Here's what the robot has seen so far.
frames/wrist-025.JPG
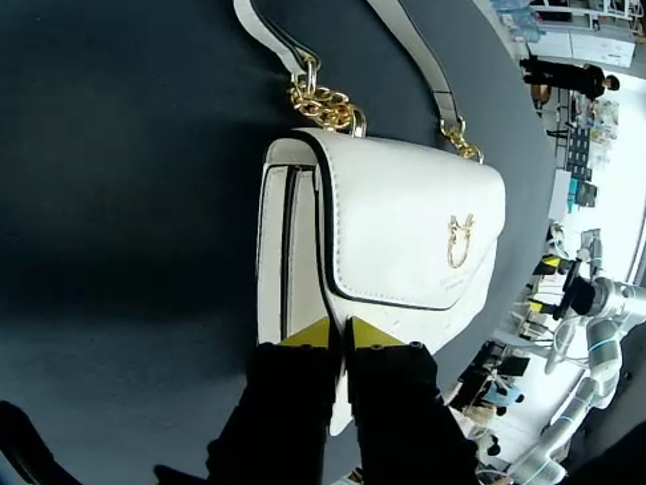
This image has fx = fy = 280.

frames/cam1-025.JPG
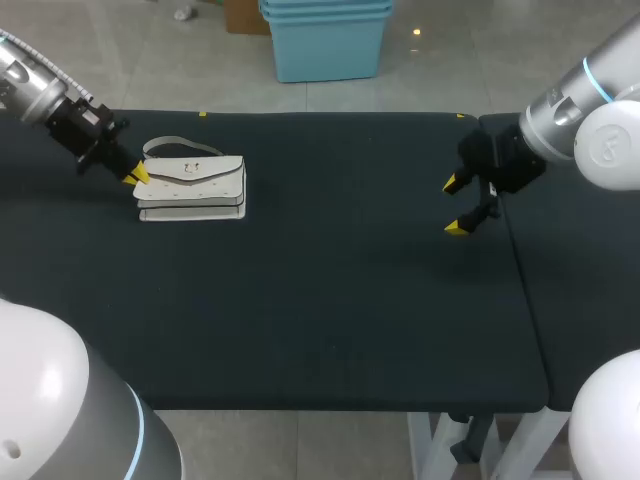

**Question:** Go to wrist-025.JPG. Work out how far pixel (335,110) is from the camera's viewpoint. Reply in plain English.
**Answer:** Roughly 12.7 cm.

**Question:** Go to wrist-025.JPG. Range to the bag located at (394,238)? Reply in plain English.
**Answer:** Around 12.0 cm.

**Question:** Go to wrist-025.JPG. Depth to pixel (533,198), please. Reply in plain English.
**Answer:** Around 66.5 cm.

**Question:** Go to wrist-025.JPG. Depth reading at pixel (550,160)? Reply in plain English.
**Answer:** About 88.6 cm from the camera.

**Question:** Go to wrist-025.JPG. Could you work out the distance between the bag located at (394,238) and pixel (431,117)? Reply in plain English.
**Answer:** Somewhere around 14.5 cm.

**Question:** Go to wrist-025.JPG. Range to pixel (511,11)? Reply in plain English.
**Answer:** The depth is 175.3 cm.

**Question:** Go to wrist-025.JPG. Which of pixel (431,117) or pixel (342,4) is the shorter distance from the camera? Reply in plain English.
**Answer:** Pixel (342,4) is in front.

